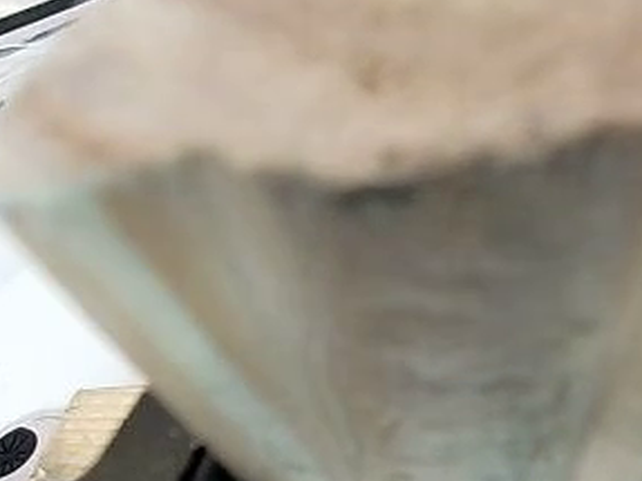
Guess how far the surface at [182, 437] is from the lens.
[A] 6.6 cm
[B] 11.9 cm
[A] 6.6 cm
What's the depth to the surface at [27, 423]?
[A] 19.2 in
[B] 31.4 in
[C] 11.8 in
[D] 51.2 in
[C] 11.8 in
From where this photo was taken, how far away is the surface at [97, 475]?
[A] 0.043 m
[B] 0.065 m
[B] 0.065 m
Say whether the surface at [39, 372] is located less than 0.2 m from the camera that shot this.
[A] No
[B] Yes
[A] No
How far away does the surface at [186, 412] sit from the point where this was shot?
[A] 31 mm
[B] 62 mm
[B] 62 mm
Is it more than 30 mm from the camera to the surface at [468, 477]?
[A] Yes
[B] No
[A] Yes
